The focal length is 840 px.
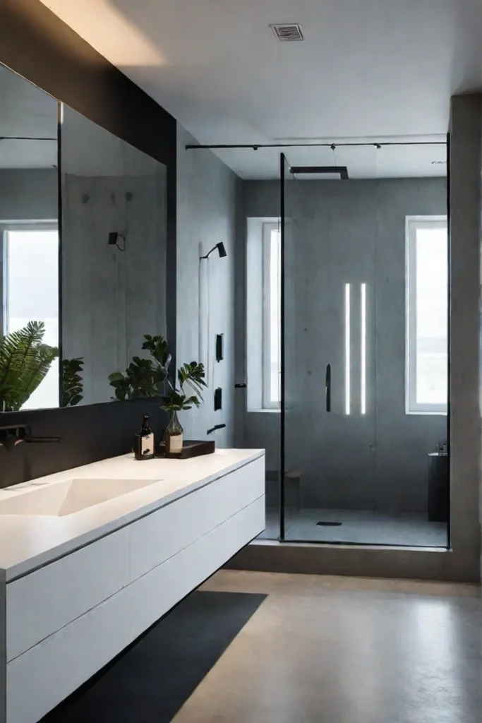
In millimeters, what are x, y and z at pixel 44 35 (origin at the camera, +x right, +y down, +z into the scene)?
(-753, -1250, 3232)

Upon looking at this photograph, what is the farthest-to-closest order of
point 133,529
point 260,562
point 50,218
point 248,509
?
point 260,562, point 248,509, point 50,218, point 133,529

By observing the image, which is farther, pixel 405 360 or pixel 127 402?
pixel 405 360

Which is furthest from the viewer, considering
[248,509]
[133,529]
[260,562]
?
[260,562]

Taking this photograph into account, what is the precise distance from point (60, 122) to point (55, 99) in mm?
86

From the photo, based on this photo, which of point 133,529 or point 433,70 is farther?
point 433,70

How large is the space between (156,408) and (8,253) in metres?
1.87

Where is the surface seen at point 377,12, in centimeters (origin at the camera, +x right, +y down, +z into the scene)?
(53, -136, 327)

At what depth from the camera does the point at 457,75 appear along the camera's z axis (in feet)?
13.5

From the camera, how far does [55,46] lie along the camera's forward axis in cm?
332

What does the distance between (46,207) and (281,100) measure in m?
1.81

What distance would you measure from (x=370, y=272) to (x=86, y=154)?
2.30 m

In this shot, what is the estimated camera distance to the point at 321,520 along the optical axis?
522cm

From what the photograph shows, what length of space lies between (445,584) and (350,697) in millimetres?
1699

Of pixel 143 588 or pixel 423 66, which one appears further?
pixel 423 66

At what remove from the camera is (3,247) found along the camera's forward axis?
9.15ft

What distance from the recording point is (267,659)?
3.42 meters

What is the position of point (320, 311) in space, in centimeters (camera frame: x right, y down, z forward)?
(50, -32, 531)

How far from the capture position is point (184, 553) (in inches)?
117

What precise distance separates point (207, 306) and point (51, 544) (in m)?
3.71

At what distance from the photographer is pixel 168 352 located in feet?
15.2

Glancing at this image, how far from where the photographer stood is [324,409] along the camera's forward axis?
5320 millimetres

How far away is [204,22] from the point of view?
339cm
